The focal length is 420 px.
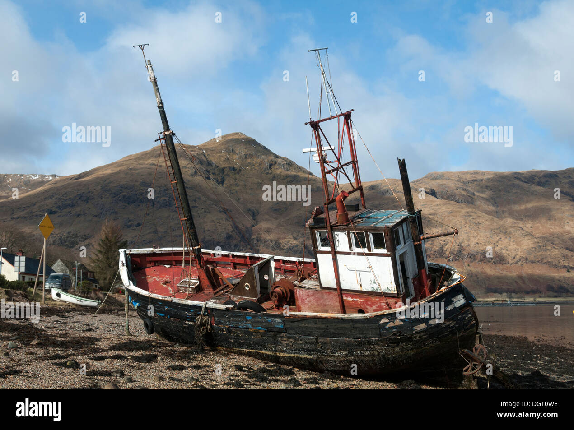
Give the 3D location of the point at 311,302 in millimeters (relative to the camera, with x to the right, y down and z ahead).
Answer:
(860, 3067, 14657)

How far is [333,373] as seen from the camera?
1405cm

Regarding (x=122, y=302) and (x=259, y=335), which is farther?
(x=122, y=302)

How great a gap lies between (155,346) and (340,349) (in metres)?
7.55

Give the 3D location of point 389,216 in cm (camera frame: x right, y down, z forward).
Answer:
(355, 5, 1450)

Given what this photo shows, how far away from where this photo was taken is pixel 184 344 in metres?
17.0

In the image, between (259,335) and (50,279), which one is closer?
(259,335)

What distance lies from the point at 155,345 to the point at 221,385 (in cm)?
607

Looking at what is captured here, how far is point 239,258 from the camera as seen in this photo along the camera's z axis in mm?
22671

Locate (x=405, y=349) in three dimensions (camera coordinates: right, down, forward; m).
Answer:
(3.67, 4.17, 12.86)

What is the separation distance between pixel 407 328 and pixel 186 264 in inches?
534

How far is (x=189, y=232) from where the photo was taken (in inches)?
771

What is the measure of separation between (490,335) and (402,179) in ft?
90.8

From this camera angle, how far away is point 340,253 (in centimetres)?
1422

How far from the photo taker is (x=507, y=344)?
2965 centimetres

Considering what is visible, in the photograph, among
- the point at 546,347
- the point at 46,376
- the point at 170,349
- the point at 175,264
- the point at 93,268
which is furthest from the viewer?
the point at 93,268

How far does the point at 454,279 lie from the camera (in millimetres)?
14674

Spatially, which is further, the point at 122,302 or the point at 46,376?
the point at 122,302

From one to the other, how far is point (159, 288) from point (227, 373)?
8468 mm

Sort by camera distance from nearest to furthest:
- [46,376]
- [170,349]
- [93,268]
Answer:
[46,376] → [170,349] → [93,268]

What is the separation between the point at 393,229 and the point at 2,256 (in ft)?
163

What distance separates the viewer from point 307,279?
1642 centimetres

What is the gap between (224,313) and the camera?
50.5 ft
